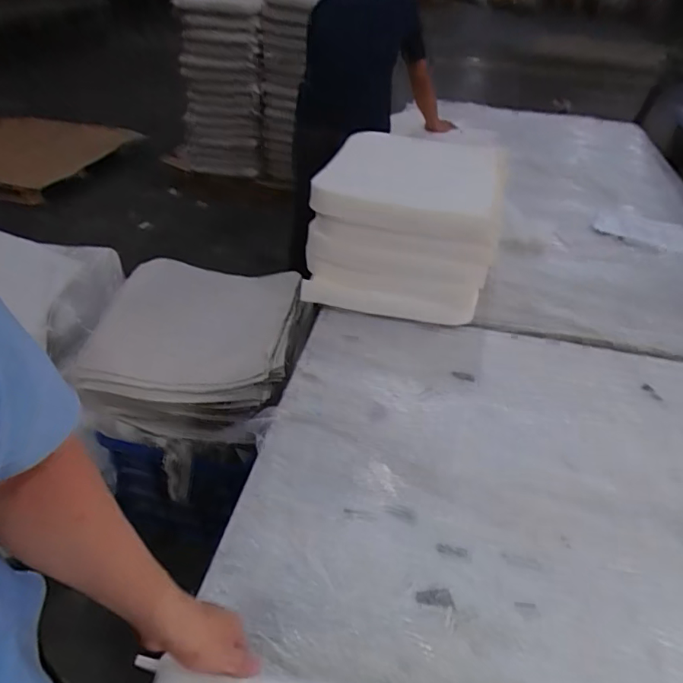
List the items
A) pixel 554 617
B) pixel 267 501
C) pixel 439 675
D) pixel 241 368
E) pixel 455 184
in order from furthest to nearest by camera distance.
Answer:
1. pixel 455 184
2. pixel 241 368
3. pixel 267 501
4. pixel 554 617
5. pixel 439 675

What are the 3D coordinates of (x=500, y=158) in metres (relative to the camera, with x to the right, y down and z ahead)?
(0.436, -0.503, 1.385)

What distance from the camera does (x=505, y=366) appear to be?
3.620 ft

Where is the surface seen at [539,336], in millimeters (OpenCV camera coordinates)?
(467, -12, 1188)

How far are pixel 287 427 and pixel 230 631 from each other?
43.3cm

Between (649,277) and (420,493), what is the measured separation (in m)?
1.03

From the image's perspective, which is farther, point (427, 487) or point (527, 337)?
point (527, 337)

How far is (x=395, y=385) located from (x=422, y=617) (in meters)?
0.46

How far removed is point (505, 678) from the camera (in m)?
0.65

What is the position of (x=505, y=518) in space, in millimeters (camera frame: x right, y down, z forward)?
(266, 287, 818)

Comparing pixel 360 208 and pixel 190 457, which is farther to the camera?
pixel 190 457

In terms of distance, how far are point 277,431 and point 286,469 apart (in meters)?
0.09

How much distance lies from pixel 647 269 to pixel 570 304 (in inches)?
10.62

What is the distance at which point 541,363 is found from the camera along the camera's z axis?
111.4 centimetres

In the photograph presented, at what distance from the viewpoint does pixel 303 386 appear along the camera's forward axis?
1.03m

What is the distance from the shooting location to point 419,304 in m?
1.19

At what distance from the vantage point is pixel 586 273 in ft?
4.82

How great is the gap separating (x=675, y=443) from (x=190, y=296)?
44.97 inches

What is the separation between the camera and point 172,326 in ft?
3.96

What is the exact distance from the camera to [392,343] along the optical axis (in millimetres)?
1159

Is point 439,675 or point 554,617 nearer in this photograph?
point 439,675

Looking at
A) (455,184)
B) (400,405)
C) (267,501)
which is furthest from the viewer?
(455,184)

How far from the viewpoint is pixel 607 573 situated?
0.76m
